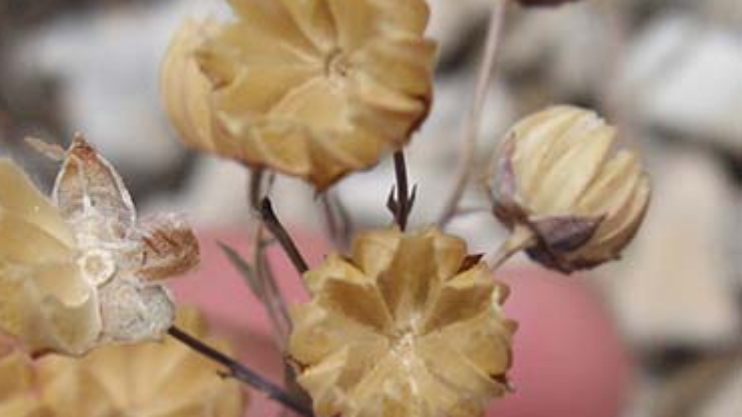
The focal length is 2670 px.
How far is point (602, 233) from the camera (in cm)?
10.3
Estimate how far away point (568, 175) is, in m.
0.103
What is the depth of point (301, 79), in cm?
9.8
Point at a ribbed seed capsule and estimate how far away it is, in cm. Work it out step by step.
Position in the image: (305, 63)
Edge pixels: (177, 127), (426, 5)
Apparent size = sqrt((426 - 177)^2 + (127 - 5)^2) = 277 px
Real size: about 1.0 cm
Distance from the camera = focal length * real size / apparent size = 2670 * 1.0 / 277 = 9.6 cm
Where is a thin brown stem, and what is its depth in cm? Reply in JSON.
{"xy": [476, 109], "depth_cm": 10.9}
